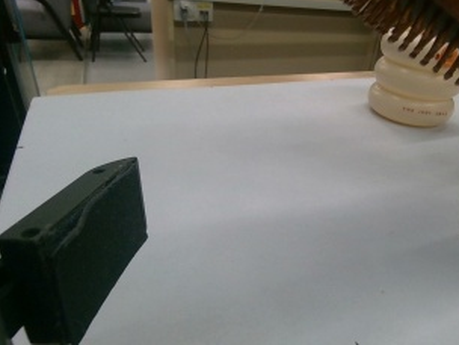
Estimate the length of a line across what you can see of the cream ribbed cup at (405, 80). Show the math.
Real size ≈ 9.6 cm
Edges: (374, 73), (458, 93)
Size in pixels = sqrt((458 - 374)^2 + (93 - 73)^2) = 86 px
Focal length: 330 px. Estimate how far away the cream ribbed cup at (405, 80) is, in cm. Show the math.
Distance = focal length * real size / size in pixels = 330 * 9.6 / 86 = 36.8 cm
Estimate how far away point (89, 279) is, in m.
0.068
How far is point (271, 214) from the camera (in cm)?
22.4
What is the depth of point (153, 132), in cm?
31.2
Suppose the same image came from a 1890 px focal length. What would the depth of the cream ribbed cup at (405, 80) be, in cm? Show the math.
Distance = focal length * real size / size in pixels = 1890 * 9.6 / 86 = 211.0 cm
